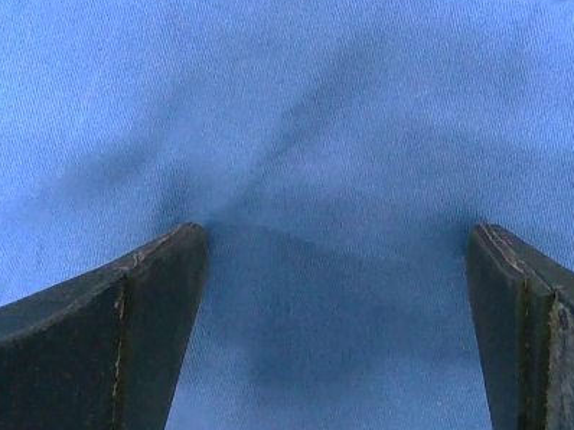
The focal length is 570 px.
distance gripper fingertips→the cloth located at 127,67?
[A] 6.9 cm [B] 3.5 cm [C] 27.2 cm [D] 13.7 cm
A
